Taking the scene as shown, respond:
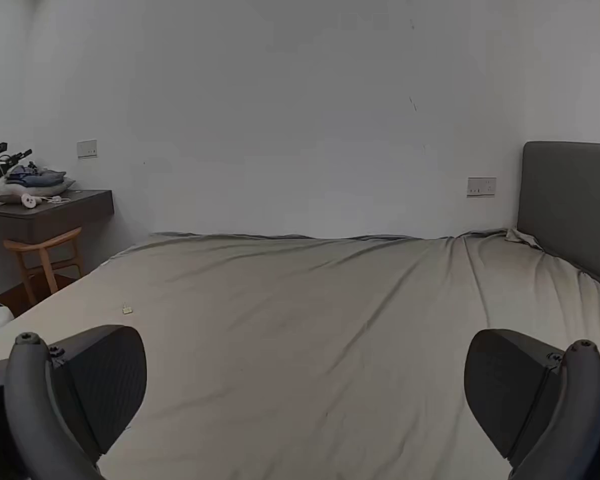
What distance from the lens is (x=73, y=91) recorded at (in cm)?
122.5

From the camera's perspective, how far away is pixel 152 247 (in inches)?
48.96

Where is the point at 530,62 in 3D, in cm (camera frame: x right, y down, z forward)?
(123.6, -88.2, 97.2)

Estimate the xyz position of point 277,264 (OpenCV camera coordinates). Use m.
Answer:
(-0.086, 0.095, 1.085)

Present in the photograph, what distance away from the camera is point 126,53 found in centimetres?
114.1

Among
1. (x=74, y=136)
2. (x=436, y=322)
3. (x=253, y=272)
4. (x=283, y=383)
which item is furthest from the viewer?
(x=74, y=136)

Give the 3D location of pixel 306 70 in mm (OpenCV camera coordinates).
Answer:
(25, -761, 1132)

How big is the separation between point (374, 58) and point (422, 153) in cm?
49.8

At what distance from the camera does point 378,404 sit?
1.536 ft

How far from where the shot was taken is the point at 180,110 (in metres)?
1.235

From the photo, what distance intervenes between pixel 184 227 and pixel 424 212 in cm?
122.7

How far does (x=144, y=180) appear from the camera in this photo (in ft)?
4.501

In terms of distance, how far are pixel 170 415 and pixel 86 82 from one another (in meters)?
1.767

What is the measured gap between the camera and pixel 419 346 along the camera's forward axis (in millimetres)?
612

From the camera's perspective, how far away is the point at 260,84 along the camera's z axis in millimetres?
1170

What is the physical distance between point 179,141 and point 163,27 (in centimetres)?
63.9

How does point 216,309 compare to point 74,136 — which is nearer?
point 216,309

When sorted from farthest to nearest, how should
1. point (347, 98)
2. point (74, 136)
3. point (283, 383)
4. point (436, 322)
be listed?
point (74, 136) > point (347, 98) > point (436, 322) > point (283, 383)

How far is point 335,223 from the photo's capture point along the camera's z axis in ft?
4.479

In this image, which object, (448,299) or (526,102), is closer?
(448,299)

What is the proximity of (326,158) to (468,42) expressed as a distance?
37.15 inches

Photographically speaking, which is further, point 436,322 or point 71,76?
point 71,76

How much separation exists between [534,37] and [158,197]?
224.8 cm
